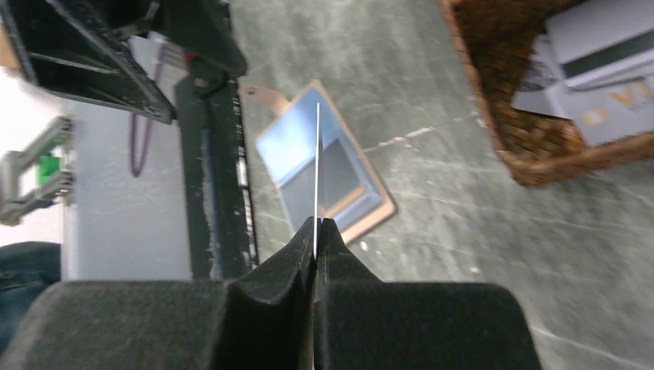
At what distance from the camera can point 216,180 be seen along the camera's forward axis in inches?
16.69

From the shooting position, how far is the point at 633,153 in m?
0.166

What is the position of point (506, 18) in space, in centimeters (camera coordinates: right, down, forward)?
(11.5, -11.0, 22.1)

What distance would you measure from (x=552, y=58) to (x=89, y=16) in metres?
0.284

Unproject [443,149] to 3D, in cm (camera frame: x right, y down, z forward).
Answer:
(8.9, -2.7, 26.8)

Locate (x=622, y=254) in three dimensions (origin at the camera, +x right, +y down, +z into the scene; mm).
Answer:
(177, 44, 202)

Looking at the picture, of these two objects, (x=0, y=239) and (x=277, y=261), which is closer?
(x=277, y=261)

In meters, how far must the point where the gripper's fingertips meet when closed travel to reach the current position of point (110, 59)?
0.157

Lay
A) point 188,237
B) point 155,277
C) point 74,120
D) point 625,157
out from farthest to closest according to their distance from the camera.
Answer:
point 74,120 → point 155,277 → point 188,237 → point 625,157

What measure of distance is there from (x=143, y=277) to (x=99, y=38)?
42.3 centimetres

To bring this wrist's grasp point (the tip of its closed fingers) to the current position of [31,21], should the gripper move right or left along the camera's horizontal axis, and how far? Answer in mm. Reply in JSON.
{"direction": "left", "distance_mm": 157}

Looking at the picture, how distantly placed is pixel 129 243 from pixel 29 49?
0.421m

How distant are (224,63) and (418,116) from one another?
164 mm

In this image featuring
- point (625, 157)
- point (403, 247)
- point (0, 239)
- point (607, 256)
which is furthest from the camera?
point (0, 239)

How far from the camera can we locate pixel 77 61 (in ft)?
0.630

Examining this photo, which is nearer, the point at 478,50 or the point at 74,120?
the point at 478,50

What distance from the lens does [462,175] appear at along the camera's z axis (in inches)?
10.19

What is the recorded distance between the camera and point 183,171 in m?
0.459

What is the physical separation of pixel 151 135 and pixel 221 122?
6.72 inches

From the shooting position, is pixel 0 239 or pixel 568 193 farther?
pixel 0 239

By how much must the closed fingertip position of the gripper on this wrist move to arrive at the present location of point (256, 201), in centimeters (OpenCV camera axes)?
(-8.2, 0.2, 23.4)

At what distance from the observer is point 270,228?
368 mm

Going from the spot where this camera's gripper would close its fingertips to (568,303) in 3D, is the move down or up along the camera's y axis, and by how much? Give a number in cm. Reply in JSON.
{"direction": "down", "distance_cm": 5.9}

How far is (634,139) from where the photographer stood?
14.4 centimetres

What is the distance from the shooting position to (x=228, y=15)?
0.438m

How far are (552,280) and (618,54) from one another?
0.148 m

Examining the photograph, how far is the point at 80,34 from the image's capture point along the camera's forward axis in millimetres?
187
